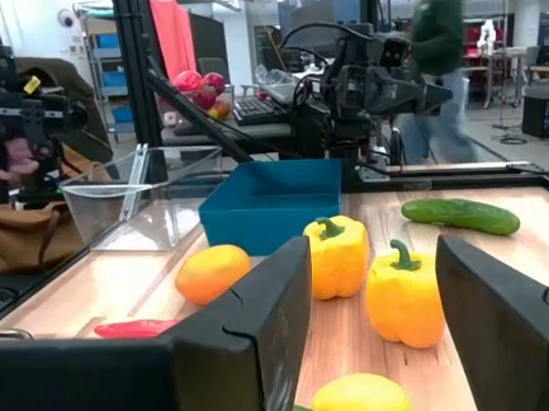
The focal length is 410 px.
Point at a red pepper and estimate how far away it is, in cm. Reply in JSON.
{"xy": [128, 329], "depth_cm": 37.3}
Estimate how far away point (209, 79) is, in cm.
104.3
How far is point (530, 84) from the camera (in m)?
4.771
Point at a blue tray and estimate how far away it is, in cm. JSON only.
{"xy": [274, 194], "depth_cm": 75.4}
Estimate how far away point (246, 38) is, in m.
3.819
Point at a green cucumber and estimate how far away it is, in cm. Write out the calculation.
Location: (486, 218)
Edge pixels: (404, 205), (519, 223)
Apparent span = sqrt((519 - 404)^2 + (223 - 205)^2) = 116 px
True span ≈ 16.3 cm
Distance from the camera = focal length * true span / apparent span = 410 * 16.3 / 116 = 57.6 cm
